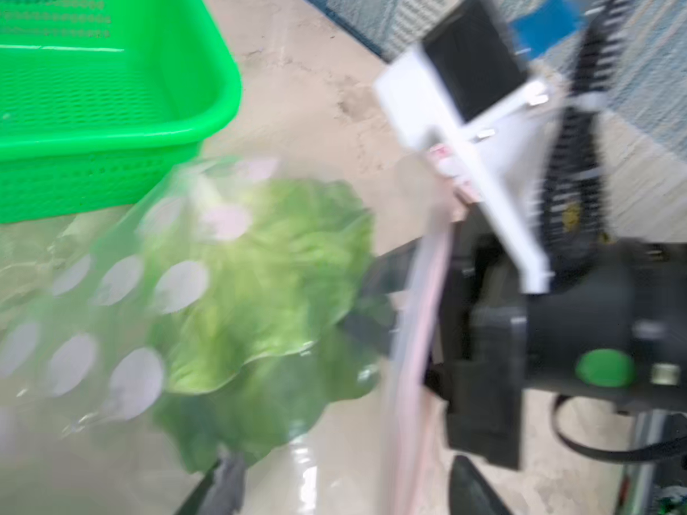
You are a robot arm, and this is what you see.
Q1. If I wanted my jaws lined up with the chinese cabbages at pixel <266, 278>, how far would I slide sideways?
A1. Relative to the jaws, the side-to-side position of the chinese cabbages at pixel <266, 278> is 3.8 cm to the left.

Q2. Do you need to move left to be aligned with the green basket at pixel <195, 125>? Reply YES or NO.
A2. YES

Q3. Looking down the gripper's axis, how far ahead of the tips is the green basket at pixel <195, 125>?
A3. Only counting the approach direction, the green basket at pixel <195, 125> is forward of the fingertip plane by 20.2 cm.

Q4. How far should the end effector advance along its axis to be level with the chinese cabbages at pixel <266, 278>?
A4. Ignoring sideways offset, the chinese cabbages at pixel <266, 278> are ahead of the fingertips along the approach axis by 10.0 cm.

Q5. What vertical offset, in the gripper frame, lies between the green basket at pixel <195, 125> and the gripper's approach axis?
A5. In the gripper frame, the vertical correction needed to align with the green basket at pixel <195, 125> is 4.5 cm up.

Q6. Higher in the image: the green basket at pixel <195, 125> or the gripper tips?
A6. In the image, the green basket at pixel <195, 125> appears higher than the gripper tips.

